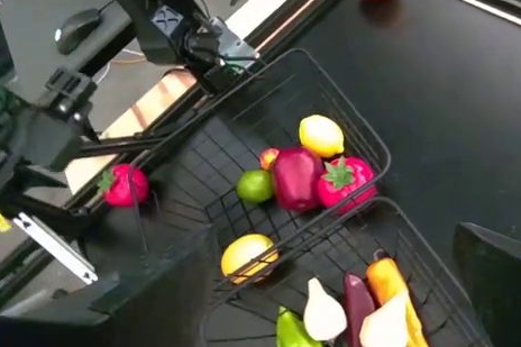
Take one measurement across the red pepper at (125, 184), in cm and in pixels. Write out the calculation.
Actual span: about 7.2 cm
Opposite edges: (103, 196), (144, 175)
Apparent span = sqrt((144 - 103)^2 + (196 - 175)^2) = 46 px
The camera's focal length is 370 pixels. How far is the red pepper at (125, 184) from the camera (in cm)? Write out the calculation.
Distance = focal length * actual span / apparent span = 370 * 7.2 / 46 = 57.9 cm
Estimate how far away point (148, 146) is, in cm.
63.0
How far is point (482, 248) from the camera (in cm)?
9.2
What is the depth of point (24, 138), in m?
0.385
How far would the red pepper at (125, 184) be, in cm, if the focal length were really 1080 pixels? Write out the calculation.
Distance = focal length * actual span / apparent span = 1080 * 7.2 / 46 = 169.0 cm
